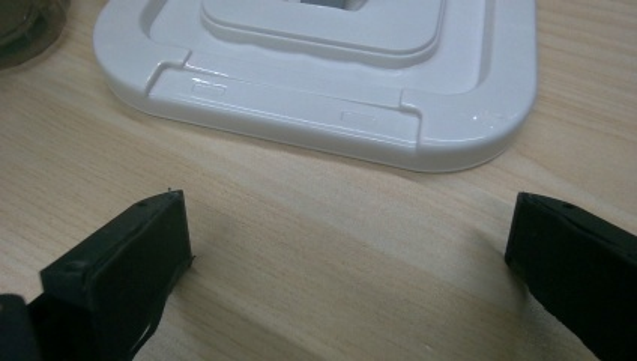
**Question:** As seen in the photo, which lies farther from the camera: the spot at (571, 127) or the spot at (476, 297)?
**Answer:** the spot at (571, 127)

**Question:** How far is the white lid at (316, 91) from where the picture was taken?
**Answer:** 116 millimetres

**Question:** How much distance separates the camera from the table at (301, 226)?
**Answer:** 102 millimetres

**Question:** Find the real distance, not the image one, between the table at (301, 226) and the white lid at (316, 91).
**Answer:** 48 millimetres

**Question:** Please compute the straight-line distance between the spot at (537, 121) and the spot at (404, 17).
**Answer:** 64 millimetres

**Question:** What distance is the spot at (558, 95) from the camera at?
**Answer:** 125 millimetres

